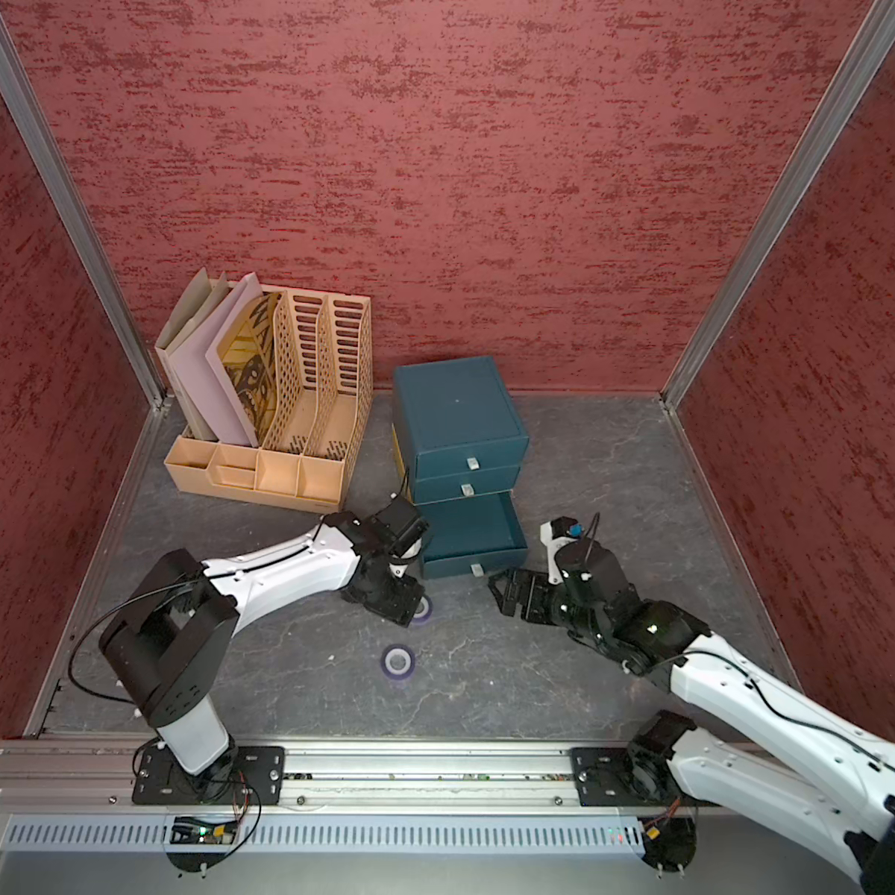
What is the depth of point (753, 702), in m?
0.50
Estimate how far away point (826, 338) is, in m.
0.84
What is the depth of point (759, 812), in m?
0.55
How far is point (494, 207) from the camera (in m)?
0.93
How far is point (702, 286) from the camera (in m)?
1.06
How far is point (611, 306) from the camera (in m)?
1.10
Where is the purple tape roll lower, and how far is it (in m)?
(397, 661), 0.857 m
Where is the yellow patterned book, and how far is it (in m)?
(248, 354), 0.987 m
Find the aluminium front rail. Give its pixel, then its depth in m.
(338, 799), 0.748 m
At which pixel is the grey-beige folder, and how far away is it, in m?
(204, 292), 0.968 m
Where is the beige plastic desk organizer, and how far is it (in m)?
(327, 354), 1.120 m
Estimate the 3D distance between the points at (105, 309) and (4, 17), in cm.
45.6
